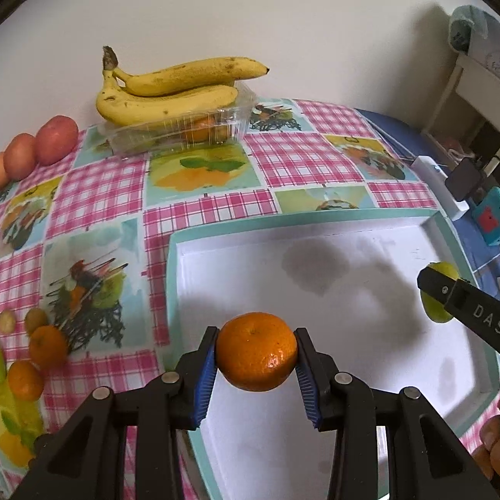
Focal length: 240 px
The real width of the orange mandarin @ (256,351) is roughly 1.4 in.
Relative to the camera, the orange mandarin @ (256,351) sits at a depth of 3.7 in.
